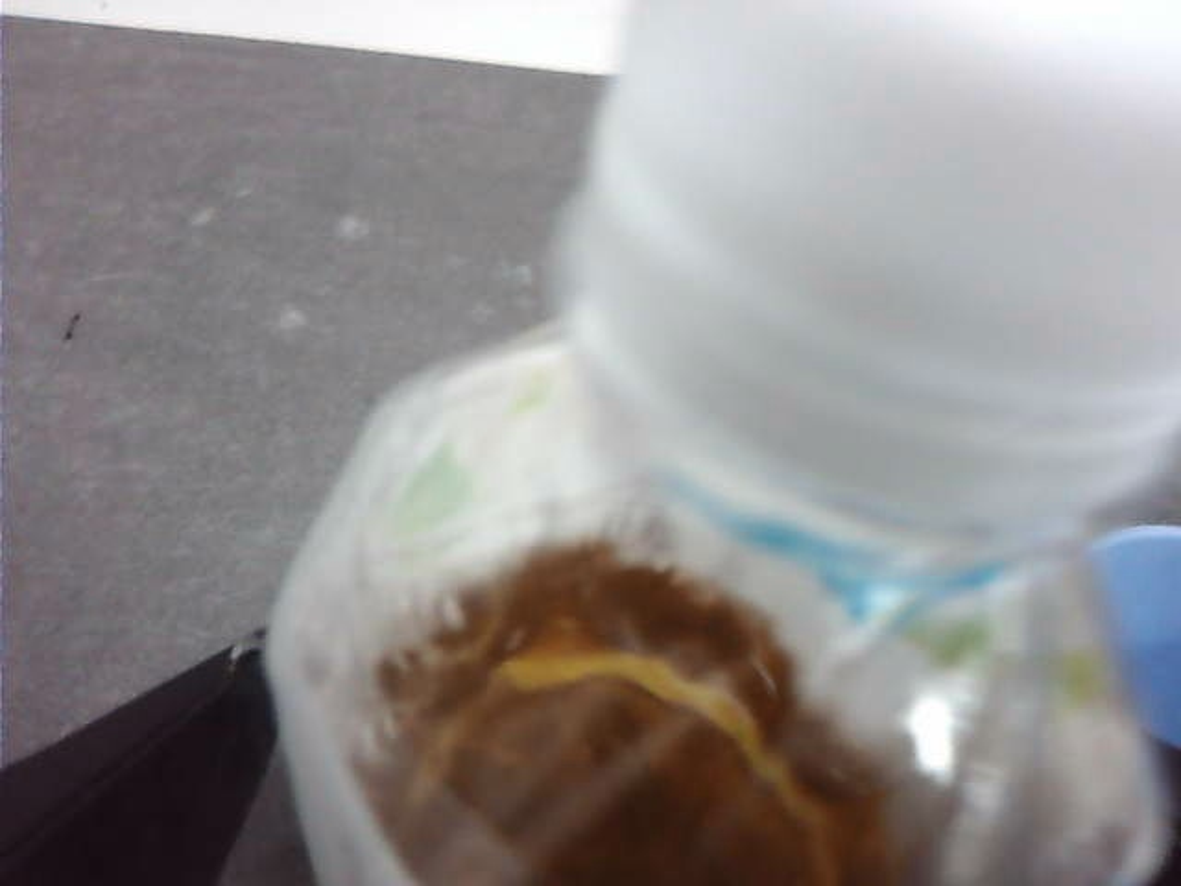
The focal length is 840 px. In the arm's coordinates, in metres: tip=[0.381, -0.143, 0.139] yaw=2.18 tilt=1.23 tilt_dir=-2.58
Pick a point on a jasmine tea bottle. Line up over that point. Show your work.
Jasmine tea bottle: pixel (611, 702)
Spot straight below the gripper: (569, 834)
Offset right in the image ≈ 0.010 m
Offset up in the image ≈ 0.031 m
Image right, in the arm's axes = (cos(yaw), sin(yaw)) = (cos(2.18), sin(2.18)) = (-0.572, 0.820)
Image up, in the arm's axes = (-sin(yaw), cos(yaw)) = (-0.820, -0.572)
Move = offset right × image right + offset up × image up = 0.010 × (-0.572, 0.820) + 0.031 × (-0.820, -0.572) = (-0.031, -0.010) m
Goal = tip + move = (0.381, -0.143) + (-0.031, -0.010) = (0.350, -0.153) m
Distance to move = √((-0.031)² + (-0.010)²) = 0.033 m
Lined up already (within 0.02 m)? 0.033 ≥ 0.02, so no
